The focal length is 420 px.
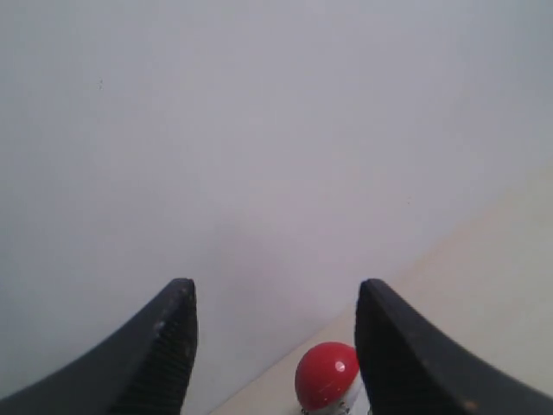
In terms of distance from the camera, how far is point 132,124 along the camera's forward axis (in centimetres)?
60.8

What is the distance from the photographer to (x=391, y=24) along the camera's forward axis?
0.573 meters

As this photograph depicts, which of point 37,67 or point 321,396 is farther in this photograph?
point 37,67

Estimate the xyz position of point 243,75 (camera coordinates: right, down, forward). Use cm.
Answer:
(-4.4, -16.1, 59.0)

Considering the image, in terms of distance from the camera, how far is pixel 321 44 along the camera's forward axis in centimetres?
58.0

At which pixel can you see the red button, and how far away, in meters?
(327,374), 0.461 meters

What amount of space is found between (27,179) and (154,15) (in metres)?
0.298

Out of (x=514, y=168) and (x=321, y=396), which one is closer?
(x=321, y=396)

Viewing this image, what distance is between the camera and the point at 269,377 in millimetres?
709

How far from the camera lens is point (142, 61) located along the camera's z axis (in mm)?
580

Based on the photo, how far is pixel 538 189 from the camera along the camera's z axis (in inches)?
23.14

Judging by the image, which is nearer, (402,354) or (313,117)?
(402,354)

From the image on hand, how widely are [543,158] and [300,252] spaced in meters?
0.380

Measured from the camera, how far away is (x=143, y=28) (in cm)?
56.7

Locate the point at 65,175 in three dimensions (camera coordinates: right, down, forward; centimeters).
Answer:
(-30.5, -2.3, 62.3)

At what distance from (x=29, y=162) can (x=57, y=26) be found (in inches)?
7.60

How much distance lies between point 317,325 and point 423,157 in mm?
320

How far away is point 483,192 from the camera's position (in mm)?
638
